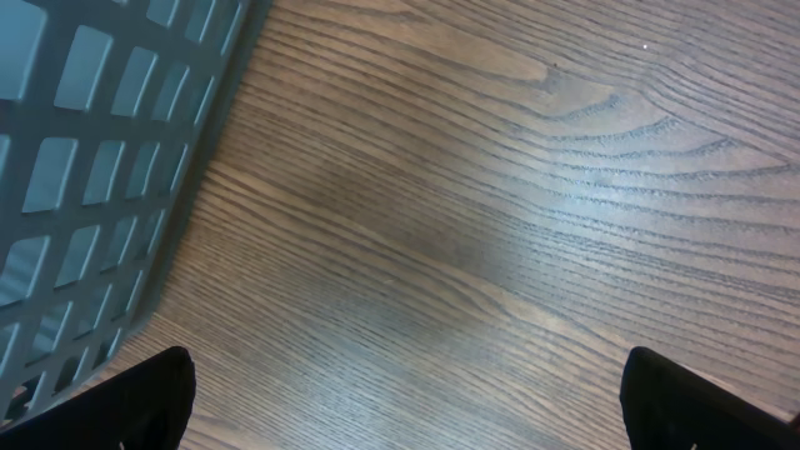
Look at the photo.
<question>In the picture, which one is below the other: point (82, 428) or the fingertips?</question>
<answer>In the picture, point (82, 428) is below the fingertips.</answer>
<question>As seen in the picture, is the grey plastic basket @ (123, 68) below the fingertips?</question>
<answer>No.</answer>
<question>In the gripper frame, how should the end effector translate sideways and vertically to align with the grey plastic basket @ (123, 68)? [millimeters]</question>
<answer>You'd move 99 millimeters left and 60 millimeters up.</answer>
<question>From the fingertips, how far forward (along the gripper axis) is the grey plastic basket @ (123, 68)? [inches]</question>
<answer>About 3.3 inches along the axis.</answer>
